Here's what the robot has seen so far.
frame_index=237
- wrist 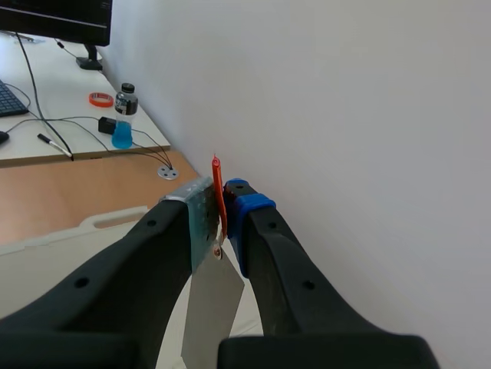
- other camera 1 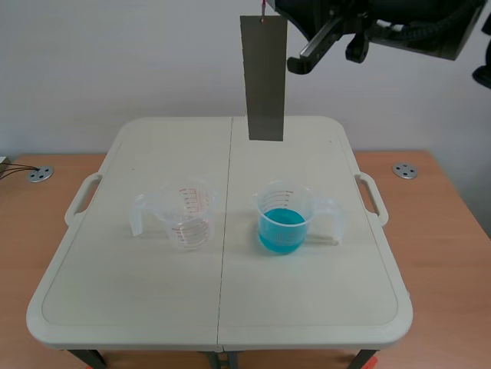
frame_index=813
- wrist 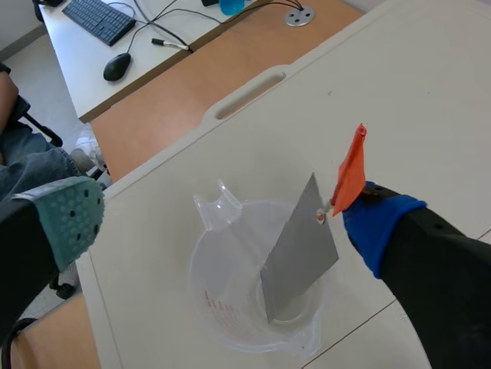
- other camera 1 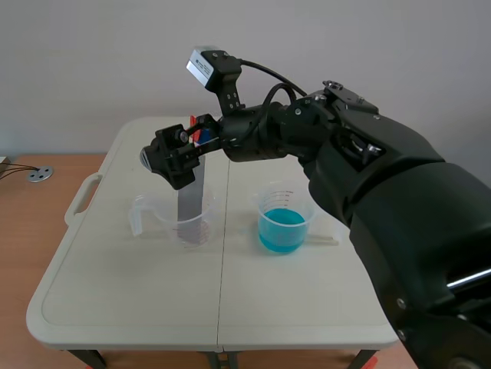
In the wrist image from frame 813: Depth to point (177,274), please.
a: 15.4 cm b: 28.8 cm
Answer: b: 28.8 cm
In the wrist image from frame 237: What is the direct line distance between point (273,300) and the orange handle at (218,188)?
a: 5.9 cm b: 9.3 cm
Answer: a: 5.9 cm
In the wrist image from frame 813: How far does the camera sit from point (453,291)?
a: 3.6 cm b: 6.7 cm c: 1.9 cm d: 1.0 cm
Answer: b: 6.7 cm
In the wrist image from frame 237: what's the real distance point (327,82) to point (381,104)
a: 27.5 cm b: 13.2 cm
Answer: b: 13.2 cm
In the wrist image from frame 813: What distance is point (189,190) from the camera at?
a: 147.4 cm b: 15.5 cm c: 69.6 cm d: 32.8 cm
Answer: d: 32.8 cm
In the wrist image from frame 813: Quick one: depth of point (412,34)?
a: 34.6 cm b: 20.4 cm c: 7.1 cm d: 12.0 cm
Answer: a: 34.6 cm
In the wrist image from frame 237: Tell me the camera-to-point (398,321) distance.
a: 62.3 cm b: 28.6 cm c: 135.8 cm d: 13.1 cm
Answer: a: 62.3 cm
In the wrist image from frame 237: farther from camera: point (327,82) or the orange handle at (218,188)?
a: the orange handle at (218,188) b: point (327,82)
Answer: b: point (327,82)
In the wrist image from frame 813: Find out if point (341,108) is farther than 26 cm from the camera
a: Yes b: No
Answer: a: Yes
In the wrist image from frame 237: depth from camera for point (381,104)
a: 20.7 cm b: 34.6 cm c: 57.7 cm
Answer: c: 57.7 cm
